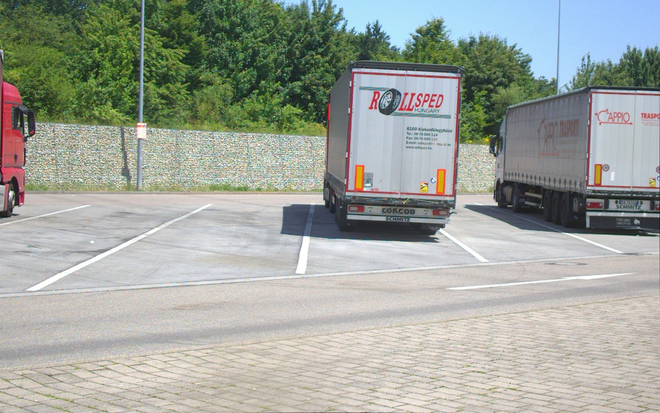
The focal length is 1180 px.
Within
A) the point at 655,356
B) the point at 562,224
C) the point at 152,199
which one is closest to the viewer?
the point at 655,356

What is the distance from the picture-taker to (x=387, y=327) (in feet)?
38.9

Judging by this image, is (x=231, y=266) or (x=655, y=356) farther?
(x=231, y=266)

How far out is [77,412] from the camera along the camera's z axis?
687cm

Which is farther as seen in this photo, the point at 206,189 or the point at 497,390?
the point at 206,189

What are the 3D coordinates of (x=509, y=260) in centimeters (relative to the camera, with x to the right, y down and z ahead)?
(357, 113, 2314)

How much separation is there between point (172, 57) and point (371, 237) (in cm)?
2854

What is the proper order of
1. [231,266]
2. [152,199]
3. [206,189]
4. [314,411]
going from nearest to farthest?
[314,411], [231,266], [152,199], [206,189]

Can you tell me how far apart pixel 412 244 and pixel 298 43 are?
35645 millimetres

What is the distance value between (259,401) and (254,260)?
1367cm

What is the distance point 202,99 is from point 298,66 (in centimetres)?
592

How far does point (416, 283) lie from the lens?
1739cm

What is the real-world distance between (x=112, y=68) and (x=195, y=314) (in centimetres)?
4030

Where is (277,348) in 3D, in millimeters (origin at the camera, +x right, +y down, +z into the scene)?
(-403, 1169, 9463)

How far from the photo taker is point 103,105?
166 ft

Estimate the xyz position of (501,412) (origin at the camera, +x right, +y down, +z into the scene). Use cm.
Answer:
(107, 128, 726)

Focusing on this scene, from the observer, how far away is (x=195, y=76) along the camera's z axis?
54.3m

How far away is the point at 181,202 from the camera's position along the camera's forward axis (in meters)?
39.9

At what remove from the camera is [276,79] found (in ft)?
189

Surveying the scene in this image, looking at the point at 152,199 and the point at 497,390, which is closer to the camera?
the point at 497,390

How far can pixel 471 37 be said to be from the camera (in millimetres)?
73617

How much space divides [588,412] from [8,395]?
3627 millimetres

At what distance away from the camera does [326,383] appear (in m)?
8.07
